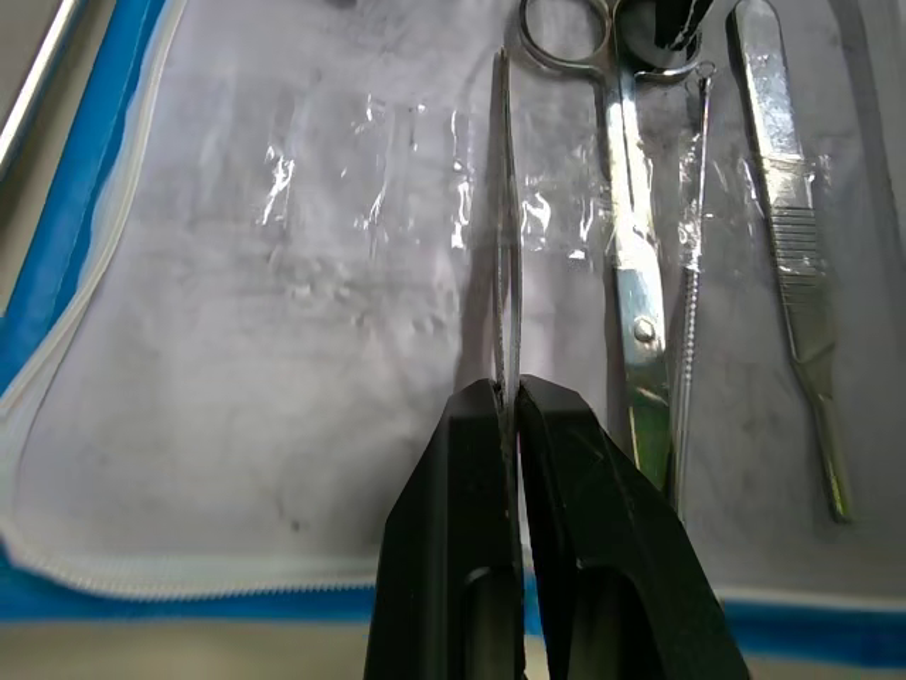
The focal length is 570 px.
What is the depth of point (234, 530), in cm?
9.2
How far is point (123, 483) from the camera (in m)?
0.094
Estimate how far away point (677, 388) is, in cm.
10.4
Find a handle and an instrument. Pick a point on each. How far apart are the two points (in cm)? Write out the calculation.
Handle: pixel (826, 414), depth ≈ 10.2 cm
Instrument: pixel (772, 116), depth ≈ 11.9 cm
Difference in the image plane ≈ 6.1 cm
Depth difference = 11.9 - 10.2 = 1.7 cm
Straight-line distance = √(difference in the image plane² + depth difference²) = √(6.1² + 1.7²) = 6.3 cm
